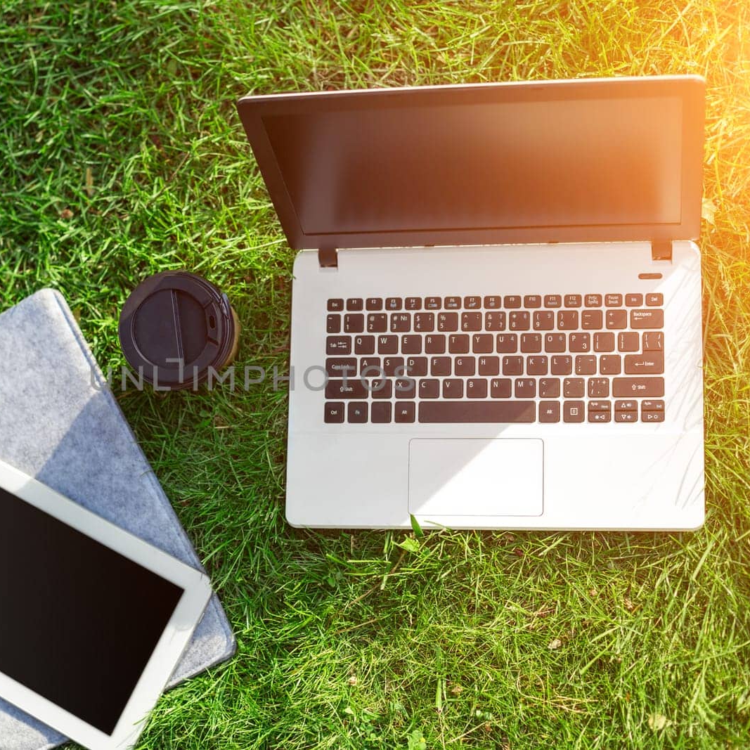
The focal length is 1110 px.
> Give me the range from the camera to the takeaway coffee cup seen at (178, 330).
Close to 910 millimeters.
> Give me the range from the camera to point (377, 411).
Close to 862 millimeters.
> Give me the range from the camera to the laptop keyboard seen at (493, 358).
Close to 850 millimeters.
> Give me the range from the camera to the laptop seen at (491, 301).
Close to 855 millimeters.
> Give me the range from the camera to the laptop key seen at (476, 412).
Close to 849 millimeters.
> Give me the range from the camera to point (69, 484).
Close to 971 millimeters.
